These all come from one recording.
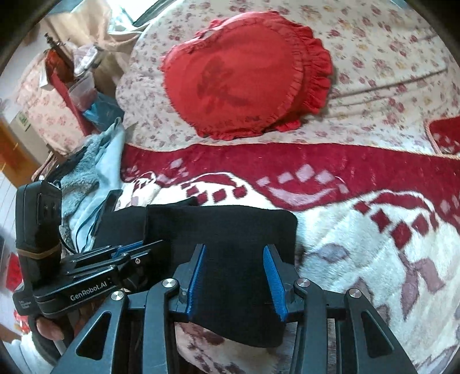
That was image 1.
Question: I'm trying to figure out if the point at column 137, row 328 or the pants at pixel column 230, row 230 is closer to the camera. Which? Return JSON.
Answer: {"result": "point at column 137, row 328"}

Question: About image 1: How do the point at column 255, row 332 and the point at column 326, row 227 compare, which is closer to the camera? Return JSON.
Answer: {"result": "point at column 255, row 332"}

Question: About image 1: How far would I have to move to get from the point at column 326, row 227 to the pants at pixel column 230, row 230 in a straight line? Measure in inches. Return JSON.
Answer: {"result_in": 3.9}

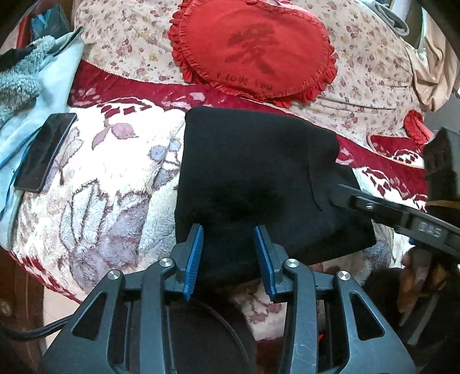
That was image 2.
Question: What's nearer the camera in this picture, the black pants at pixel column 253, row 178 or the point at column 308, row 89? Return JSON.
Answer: {"result": "black pants at pixel column 253, row 178"}

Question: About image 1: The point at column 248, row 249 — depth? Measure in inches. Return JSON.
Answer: {"result_in": 5.4}

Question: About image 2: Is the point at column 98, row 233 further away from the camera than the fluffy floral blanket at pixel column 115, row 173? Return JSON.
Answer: {"result": false}

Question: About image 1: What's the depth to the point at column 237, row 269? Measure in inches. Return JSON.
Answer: {"result_in": 5.2}

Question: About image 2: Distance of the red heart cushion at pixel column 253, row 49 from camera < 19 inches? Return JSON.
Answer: {"result": true}

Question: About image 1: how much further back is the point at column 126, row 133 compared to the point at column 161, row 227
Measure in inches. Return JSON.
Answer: {"result_in": 17.2}

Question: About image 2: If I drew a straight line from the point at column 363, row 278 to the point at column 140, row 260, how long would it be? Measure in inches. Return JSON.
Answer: {"result_in": 11.0}

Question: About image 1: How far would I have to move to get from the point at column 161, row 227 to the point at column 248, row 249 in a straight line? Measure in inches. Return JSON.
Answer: {"result_in": 3.7}

